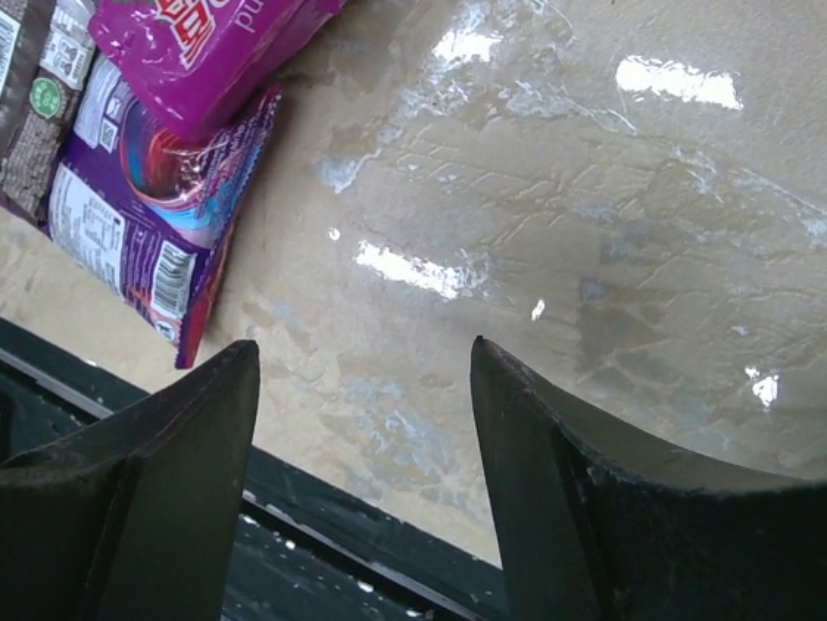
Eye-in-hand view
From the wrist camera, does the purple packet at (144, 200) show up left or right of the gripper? The answer is left.
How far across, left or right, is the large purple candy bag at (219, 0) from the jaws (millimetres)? 45 mm left or so.
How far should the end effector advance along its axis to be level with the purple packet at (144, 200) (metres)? 0.100 m along the approach axis.
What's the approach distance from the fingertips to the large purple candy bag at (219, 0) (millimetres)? Roughly 99 mm.
